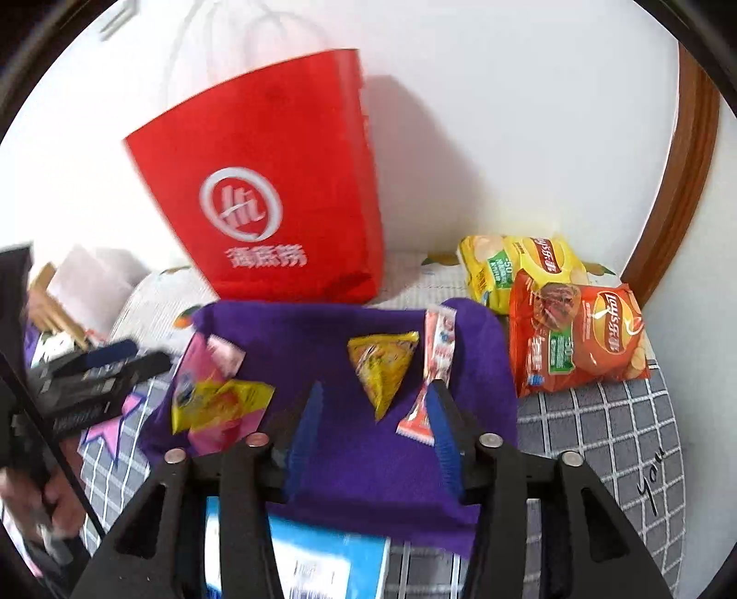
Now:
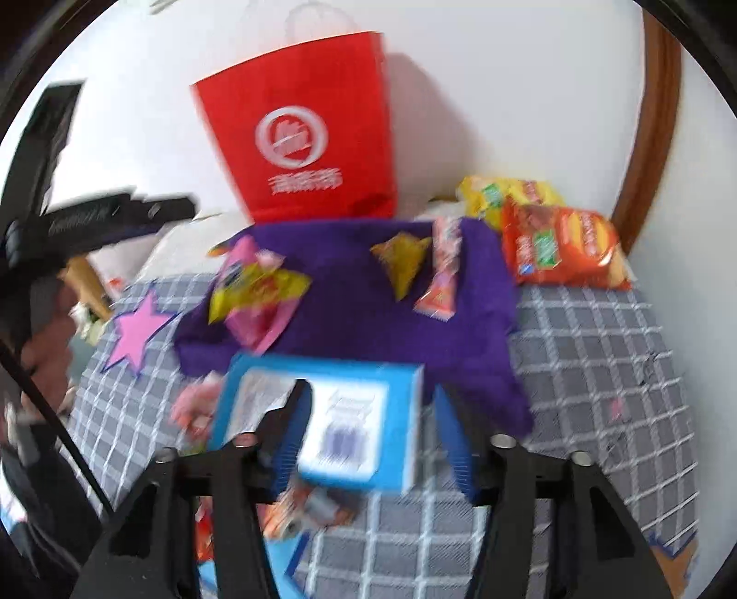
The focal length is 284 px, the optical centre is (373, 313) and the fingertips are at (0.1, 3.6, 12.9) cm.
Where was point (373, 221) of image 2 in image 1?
[351, 307]
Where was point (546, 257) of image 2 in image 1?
[562, 360]
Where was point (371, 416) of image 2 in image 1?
[335, 588]
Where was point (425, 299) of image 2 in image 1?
[409, 423]
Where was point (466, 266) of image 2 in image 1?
[462, 370]
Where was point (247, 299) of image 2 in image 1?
[205, 417]
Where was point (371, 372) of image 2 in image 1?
[336, 542]
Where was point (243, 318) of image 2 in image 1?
[204, 436]
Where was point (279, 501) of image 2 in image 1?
out of view
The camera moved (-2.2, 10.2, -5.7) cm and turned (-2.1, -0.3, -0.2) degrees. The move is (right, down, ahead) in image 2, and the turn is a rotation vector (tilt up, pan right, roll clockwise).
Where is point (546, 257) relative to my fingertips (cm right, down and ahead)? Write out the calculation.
In image 1: (562, 360)
Lens distortion: too large to triangulate
Depth by eye ≈ 27.9 cm
Right of the camera ≈ 19.9 cm
Down from the camera ≈ -6.5 cm
Offset = (right, down, depth) - fingertips = (19.9, -6.5, 27.9) - (0.1, 3.6, 12.9) = (19.8, -10.1, 15.0) cm
Between the fingers? no
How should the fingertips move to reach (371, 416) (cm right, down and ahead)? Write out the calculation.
In image 1: (335, 588)
Lens distortion: too large to triangulate
Depth by eye ≈ 17.8 cm
Right of the camera ≈ -0.2 cm
Down from the camera ≈ 6.8 cm
Offset = (right, down, depth) - fingertips = (-0.2, 6.8, 17.8) - (0.1, 3.6, 12.9) = (-0.3, 3.2, 4.9) cm
Between the fingers? no
